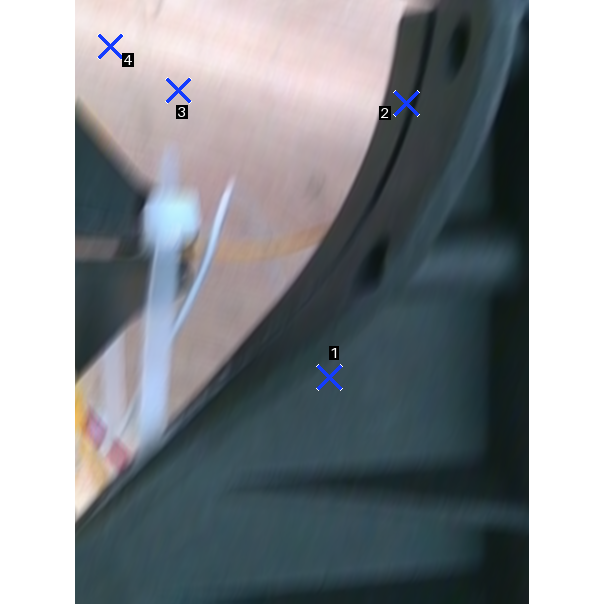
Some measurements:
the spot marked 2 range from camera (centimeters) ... 11.8
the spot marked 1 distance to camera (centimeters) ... 11.6
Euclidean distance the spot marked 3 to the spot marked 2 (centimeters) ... 18.2
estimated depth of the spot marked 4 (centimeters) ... 27.4
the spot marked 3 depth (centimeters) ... 27.9
